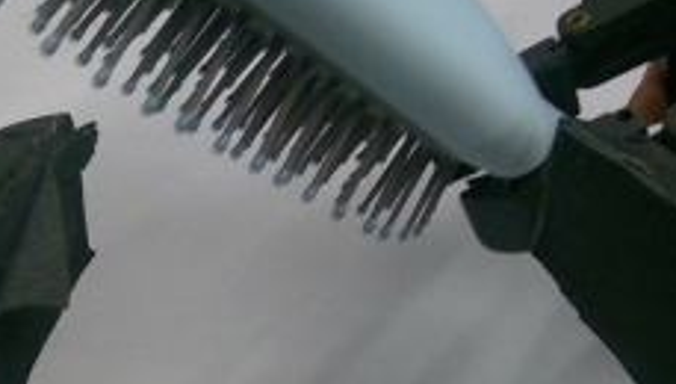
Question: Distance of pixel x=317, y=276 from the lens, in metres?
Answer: Close to 0.211 metres.

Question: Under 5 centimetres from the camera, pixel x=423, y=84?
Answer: nope

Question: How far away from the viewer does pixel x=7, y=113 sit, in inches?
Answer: 8.6 inches or so.

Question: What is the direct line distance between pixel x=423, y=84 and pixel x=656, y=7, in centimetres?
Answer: roughly 9.1 centimetres

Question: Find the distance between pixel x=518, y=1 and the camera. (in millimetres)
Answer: 386 millimetres, roughly.

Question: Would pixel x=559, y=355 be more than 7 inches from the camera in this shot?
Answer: yep

